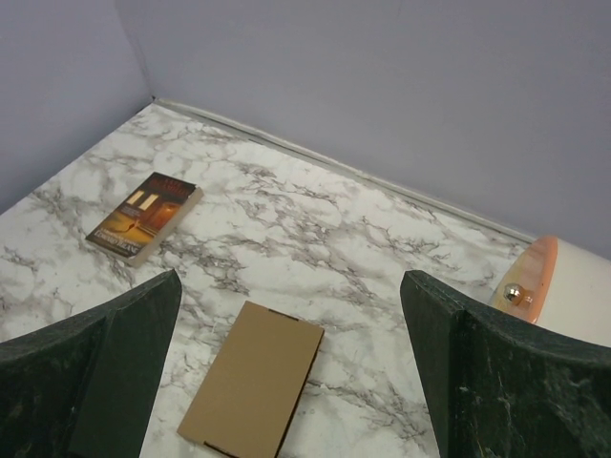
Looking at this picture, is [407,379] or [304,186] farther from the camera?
[304,186]

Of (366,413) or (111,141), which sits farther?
(111,141)

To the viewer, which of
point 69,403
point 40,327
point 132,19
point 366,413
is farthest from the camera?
point 132,19

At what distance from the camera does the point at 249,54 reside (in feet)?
2.423

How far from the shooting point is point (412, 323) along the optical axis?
13.6cm

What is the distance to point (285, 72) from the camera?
0.724 meters

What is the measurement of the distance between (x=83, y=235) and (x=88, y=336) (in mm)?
737

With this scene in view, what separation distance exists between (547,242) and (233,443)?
17.23 inches

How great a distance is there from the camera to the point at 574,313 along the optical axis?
327 mm

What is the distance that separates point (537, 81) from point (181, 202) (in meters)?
0.618

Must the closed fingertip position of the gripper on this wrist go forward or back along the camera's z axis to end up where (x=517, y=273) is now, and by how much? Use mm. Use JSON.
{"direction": "forward", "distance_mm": 300}

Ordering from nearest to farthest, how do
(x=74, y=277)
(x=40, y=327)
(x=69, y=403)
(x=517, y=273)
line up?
(x=69, y=403)
(x=517, y=273)
(x=40, y=327)
(x=74, y=277)

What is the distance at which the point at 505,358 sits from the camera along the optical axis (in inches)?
2.94

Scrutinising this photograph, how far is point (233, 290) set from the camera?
636mm

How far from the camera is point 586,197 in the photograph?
0.589m

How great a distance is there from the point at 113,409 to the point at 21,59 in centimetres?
88.8

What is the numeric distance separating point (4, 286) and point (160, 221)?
0.943 feet

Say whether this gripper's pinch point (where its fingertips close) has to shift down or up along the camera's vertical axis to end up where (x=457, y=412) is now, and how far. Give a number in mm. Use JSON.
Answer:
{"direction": "down", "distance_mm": 30}

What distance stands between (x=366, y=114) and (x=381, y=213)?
0.188 meters

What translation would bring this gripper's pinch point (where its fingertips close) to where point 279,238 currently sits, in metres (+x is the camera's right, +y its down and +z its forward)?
(-0.045, -0.005, 0.550)

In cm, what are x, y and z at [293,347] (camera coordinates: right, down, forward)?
(-2.0, 16.8, 53.9)

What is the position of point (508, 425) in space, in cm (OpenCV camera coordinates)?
(4.0, 3.9, 7.4)

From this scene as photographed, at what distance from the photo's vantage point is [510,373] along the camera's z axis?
73mm

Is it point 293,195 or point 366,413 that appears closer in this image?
point 366,413

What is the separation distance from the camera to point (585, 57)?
1.521 ft

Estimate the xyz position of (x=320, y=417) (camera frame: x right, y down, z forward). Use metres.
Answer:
(0.018, 0.257, 0.514)

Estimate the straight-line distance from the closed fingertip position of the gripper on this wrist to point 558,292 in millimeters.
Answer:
303
